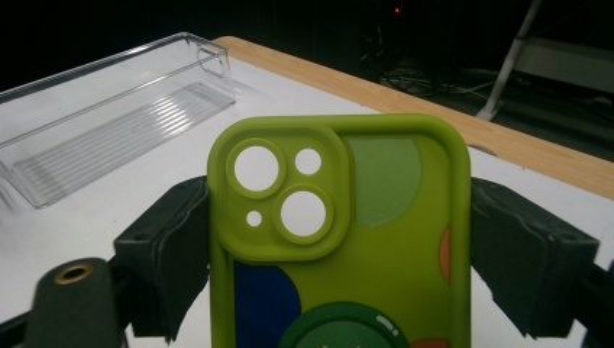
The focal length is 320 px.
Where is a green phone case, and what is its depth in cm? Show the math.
Pixel: (342, 264)
Opposite edges: (212, 231), (468, 231)
Size in the image = 468 - 212 = 256 px
Actual size ≈ 6.7 cm
Depth = focal length × actual size / size in the image = 320 × 6.7 / 256 = 8.4 cm
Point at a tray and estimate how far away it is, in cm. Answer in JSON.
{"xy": [90, 116], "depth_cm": 30.4}
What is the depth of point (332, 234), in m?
0.083
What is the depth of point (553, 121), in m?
1.519
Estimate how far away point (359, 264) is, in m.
0.084
